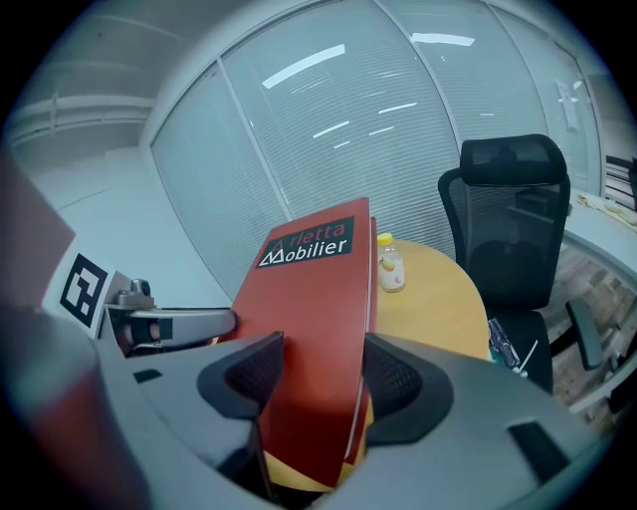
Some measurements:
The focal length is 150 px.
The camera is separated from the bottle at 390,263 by 36.2 centimetres.
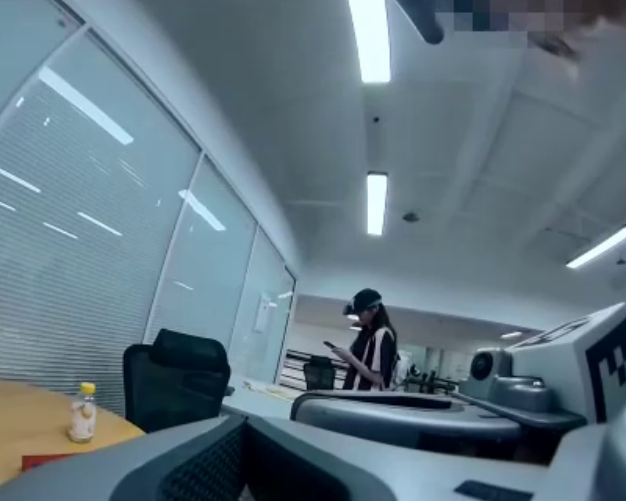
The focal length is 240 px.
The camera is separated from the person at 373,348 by 148.3 centimetres.
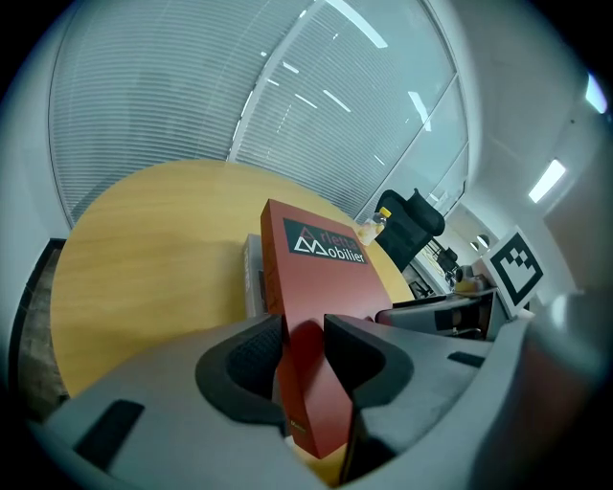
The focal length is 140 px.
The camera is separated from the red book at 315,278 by 12.9 centimetres.
